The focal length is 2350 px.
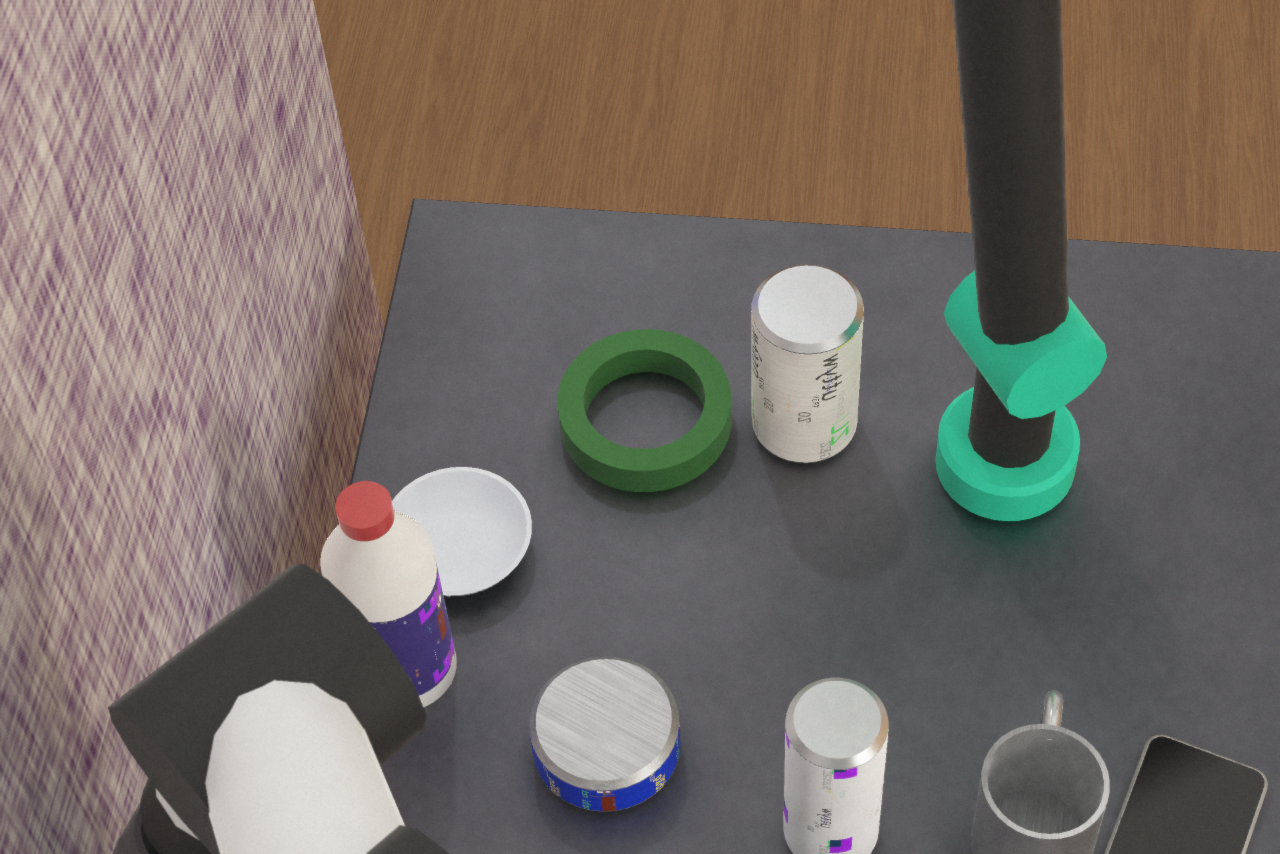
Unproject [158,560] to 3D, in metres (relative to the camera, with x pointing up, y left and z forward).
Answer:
(-0.070, 0.252, 1.231)

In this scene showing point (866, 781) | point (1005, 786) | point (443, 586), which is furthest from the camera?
point (443, 586)

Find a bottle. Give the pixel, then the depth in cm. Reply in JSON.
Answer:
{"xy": [393, 583], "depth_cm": 127.1}

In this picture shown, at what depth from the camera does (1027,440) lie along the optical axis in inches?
54.69

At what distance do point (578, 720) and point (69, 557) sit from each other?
345 mm

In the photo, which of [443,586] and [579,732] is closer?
[579,732]

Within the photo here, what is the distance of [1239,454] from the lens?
1.45 m

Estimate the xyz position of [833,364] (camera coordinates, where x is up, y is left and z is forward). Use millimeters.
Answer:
(37, -113, 1379)

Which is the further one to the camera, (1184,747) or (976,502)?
(976,502)

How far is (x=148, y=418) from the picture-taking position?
1.20 metres

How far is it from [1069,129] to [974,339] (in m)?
1.36

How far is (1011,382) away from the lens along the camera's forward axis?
1.31m

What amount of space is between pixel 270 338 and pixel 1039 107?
51.7 cm

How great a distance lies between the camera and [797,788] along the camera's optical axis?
1239 mm

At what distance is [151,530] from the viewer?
121.5 centimetres

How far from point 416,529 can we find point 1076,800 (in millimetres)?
395

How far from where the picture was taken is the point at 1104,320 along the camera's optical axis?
1.52 metres

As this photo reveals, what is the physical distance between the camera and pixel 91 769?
1.15 m
